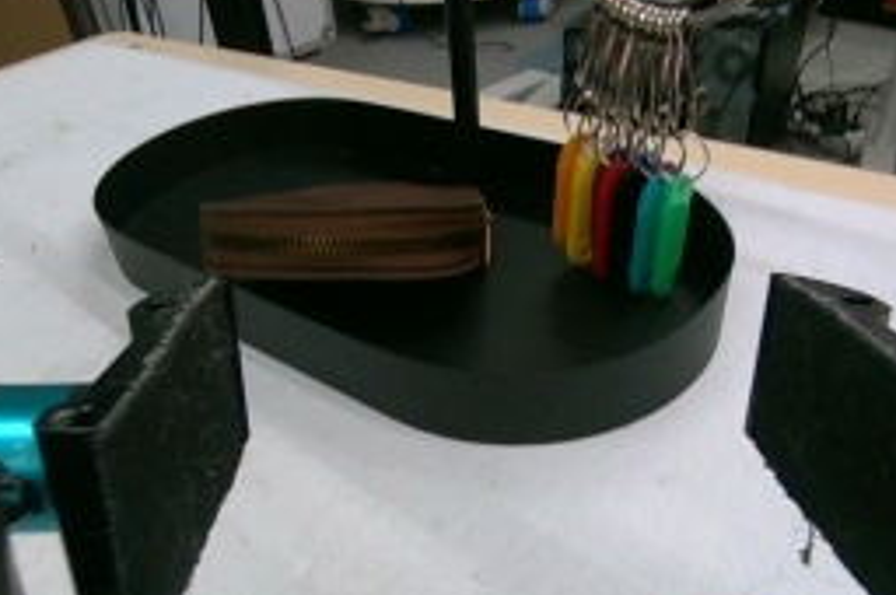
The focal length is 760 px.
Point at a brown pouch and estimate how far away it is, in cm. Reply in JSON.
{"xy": [383, 229], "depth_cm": 27.8}
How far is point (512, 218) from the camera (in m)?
0.35
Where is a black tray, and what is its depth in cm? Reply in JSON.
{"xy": [516, 355], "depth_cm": 27.5}
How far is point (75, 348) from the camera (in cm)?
30.6
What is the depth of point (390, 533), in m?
0.22
